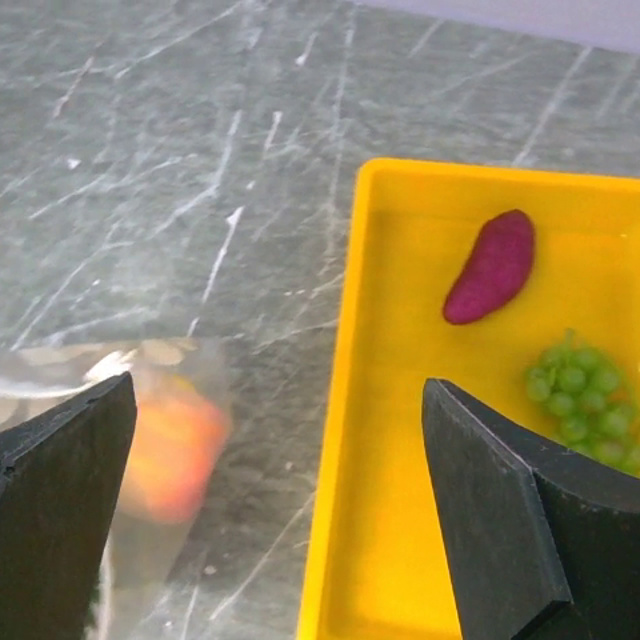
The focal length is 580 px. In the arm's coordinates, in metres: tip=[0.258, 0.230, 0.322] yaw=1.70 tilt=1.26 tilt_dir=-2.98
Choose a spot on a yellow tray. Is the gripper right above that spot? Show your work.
Yellow tray: pixel (607, 287)
Spot straight below the gripper: (333, 490)
Gap right in the image: about 0.227 m
Gap up in the image: about 0.166 m
Image right, in the arm's axes = (cos(yaw), sin(yaw)) = (cos(1.70), sin(1.70)) = (-0.129, 0.992)
Image up, in the arm's axes = (-sin(yaw), cos(yaw)) = (-0.992, -0.129)
Move = gap right * image right + gap up * image up = 0.227 * (-0.129, 0.992) + 0.166 * (-0.992, -0.129) = (-0.194, 0.204) m
New position = tip + move = (0.258, 0.230) + (-0.194, 0.204) = (0.064, 0.434) m
Length of the move = sqrt((-0.194)^2 + 0.204^2) = 0.282 m
Lined up (within 0.02 m)? 0.282 >= 0.02, so no
